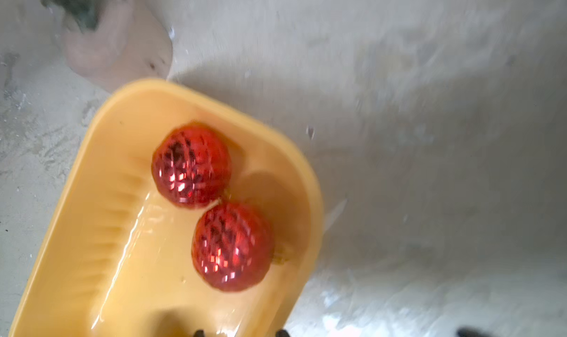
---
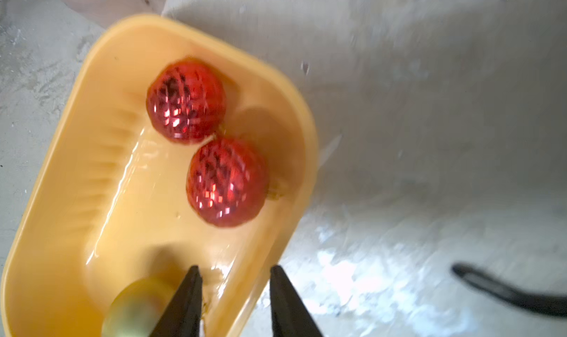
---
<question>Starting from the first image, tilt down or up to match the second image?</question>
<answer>Down</answer>
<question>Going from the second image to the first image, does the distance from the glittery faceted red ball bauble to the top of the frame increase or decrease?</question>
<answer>Increase</answer>
